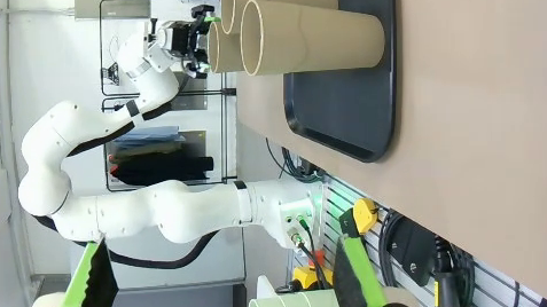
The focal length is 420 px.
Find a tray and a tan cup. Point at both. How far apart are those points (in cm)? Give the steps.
Tray: at (343, 108), depth ≈ 57.2 cm
Tan cup: at (284, 37), depth ≈ 42.4 cm
Offset in the image plane ≈ 12.6 cm
Depth offset = 57.2 - 42.4 = 14.8 cm
Straight-line distance = √(offset in the image plane² + depth offset²) = √(12.6² + 14.8²) = 19.4 cm
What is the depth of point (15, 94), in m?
3.993
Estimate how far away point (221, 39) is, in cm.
61.9
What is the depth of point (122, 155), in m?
4.052
